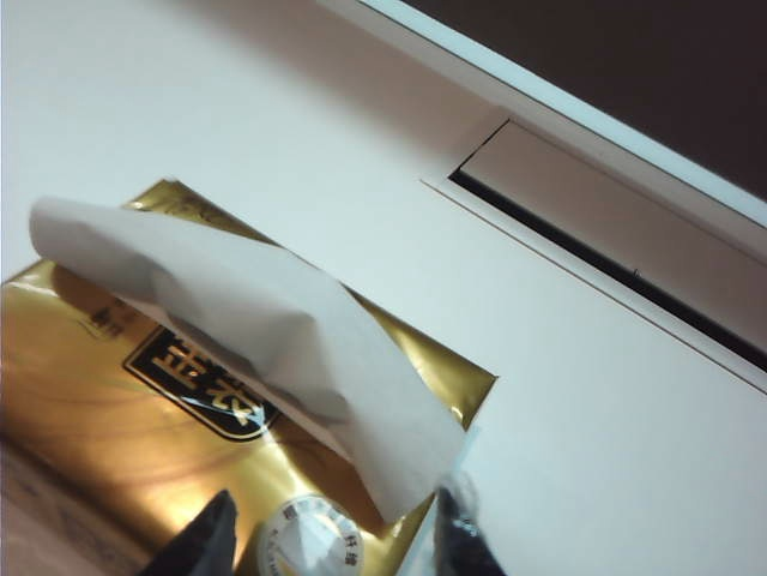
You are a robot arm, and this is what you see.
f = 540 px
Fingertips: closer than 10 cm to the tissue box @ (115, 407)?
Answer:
yes
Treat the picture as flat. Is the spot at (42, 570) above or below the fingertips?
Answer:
below
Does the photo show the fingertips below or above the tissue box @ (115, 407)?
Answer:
below
